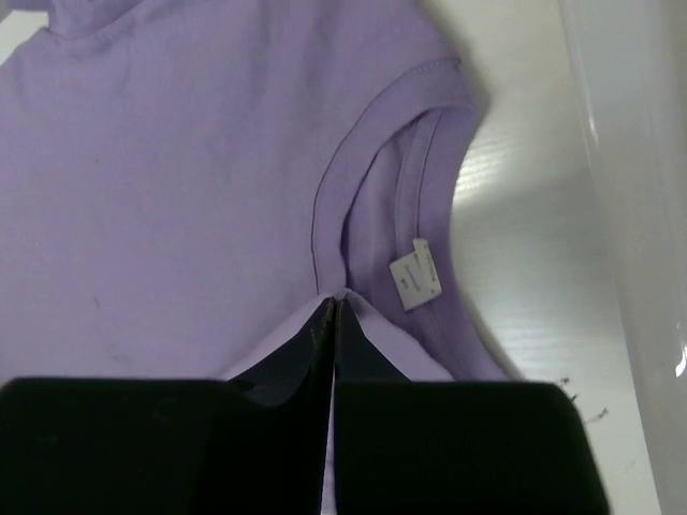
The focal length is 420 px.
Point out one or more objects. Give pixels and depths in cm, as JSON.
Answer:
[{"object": "collar", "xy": [403, 161], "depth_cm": 19.9}]

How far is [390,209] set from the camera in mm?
211

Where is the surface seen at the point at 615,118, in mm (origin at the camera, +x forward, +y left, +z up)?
(158, -99, 51)

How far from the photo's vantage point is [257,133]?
232 millimetres

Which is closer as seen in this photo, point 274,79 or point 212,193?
point 274,79

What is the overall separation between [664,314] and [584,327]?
31mm

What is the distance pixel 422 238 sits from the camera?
20.7 cm

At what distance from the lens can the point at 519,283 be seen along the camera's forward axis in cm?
19.4

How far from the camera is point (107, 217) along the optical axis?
0.32 metres

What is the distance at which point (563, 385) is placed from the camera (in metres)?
0.20

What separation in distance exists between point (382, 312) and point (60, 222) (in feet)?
0.97

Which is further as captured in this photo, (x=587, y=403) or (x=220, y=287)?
(x=220, y=287)

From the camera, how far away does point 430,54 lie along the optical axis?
0.18 metres

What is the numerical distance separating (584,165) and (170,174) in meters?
0.24

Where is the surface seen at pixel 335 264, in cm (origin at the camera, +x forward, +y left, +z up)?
(23.5, 1.0, -0.6)

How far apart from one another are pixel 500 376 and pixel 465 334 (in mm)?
27

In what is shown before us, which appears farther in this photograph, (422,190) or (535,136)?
(422,190)

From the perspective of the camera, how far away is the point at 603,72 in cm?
15.5
